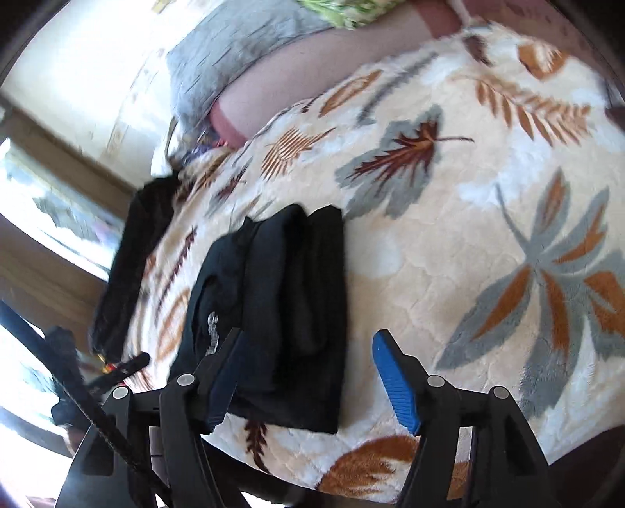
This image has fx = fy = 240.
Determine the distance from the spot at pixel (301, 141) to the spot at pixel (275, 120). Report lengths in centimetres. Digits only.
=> 25.1
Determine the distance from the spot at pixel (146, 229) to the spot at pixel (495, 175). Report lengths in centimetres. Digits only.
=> 87.4
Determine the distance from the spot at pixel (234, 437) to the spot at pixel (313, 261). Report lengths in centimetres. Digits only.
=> 18.9
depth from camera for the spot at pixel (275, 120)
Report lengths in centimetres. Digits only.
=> 53.0
